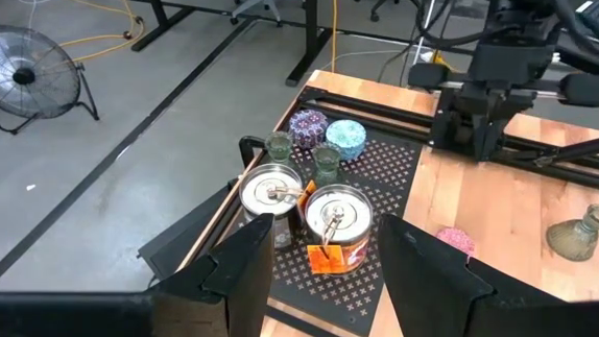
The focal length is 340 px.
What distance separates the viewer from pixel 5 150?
1956mm

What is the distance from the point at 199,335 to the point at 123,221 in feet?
5.86

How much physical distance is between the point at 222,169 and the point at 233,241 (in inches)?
69.80

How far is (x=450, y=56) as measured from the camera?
2497 millimetres

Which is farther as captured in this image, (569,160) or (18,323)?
(569,160)

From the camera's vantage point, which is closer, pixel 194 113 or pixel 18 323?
pixel 18 323

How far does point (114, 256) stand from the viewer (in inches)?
58.73

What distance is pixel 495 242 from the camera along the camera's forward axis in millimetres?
590

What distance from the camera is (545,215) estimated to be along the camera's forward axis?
0.62 metres

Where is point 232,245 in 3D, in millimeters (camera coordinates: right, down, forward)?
(-16, 18, 79)

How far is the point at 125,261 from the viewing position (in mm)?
1476

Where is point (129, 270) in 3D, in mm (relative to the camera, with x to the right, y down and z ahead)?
(-738, 445, 1446)

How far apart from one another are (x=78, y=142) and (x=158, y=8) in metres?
1.41

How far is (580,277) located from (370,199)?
0.38m

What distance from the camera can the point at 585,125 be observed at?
6.348 ft

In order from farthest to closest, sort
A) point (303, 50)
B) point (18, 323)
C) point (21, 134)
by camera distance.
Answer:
point (303, 50) > point (21, 134) > point (18, 323)

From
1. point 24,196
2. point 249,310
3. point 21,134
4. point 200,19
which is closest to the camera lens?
point 249,310

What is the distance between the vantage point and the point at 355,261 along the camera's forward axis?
40.0 centimetres

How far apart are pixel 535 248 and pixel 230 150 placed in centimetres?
156.4

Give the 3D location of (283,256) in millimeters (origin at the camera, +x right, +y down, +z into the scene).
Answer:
(-22, 115, 443)

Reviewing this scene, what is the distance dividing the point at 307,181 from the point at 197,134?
1618mm

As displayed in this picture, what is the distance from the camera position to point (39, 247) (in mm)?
1528

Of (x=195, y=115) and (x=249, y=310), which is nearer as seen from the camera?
(x=249, y=310)
